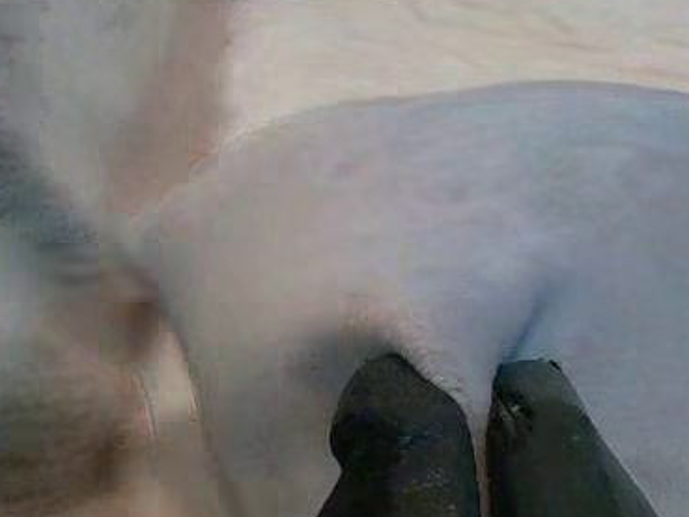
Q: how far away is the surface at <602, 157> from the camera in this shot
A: 14.6 cm
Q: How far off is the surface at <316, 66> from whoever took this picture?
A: 91.2 cm
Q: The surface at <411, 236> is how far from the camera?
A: 11.2 cm
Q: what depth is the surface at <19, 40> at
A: 42.9 cm
